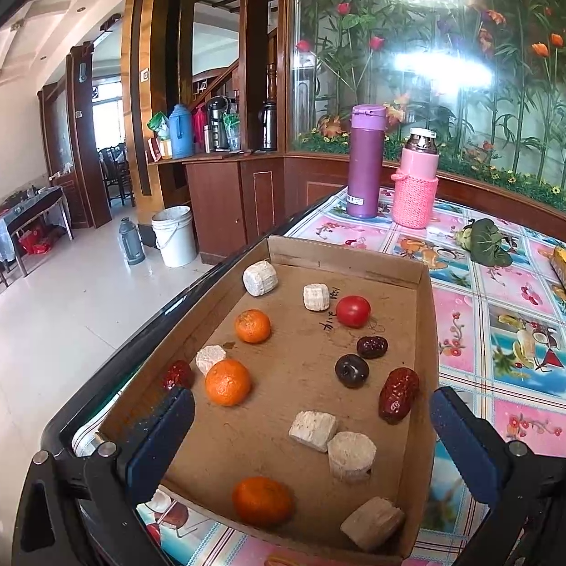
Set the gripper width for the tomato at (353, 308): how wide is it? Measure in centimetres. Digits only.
3.3
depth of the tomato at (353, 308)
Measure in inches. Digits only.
10.2
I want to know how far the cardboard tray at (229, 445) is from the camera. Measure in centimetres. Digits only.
17.5
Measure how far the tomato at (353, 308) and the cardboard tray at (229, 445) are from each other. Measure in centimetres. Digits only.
16.2
